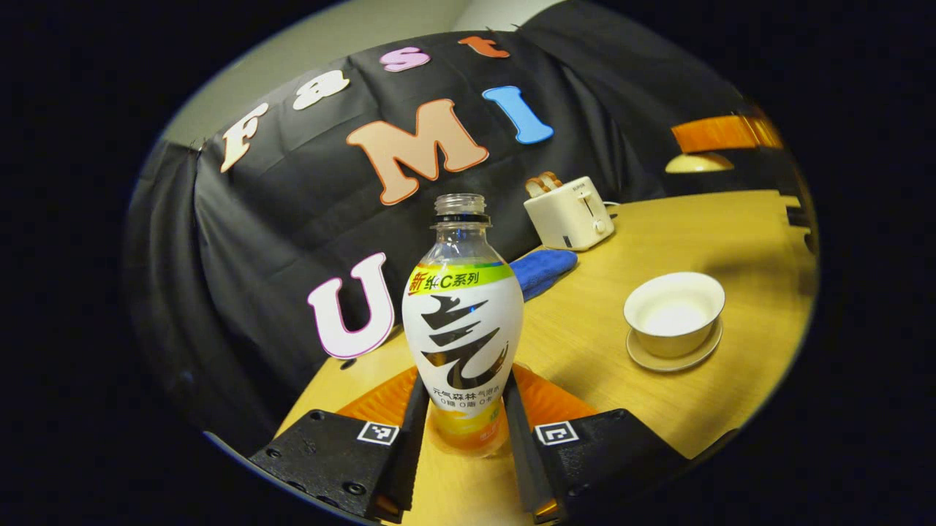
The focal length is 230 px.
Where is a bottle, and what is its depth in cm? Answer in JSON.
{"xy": [463, 296], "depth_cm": 8.7}
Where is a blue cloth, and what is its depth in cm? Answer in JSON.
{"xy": [541, 265], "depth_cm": 42.5}
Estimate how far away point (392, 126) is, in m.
0.611
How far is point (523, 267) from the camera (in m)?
0.462
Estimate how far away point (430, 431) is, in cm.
11.6
